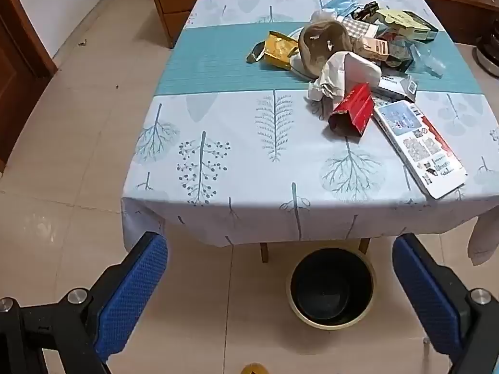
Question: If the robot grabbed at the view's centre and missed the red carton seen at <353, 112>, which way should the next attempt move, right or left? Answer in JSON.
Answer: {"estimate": "right"}

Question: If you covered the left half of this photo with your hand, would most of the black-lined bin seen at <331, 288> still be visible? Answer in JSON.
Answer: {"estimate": "yes"}

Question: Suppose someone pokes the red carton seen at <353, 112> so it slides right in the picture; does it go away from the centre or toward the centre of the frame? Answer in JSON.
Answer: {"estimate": "away from the centre"}

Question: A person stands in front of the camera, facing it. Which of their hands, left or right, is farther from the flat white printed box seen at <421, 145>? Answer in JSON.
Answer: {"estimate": "right"}

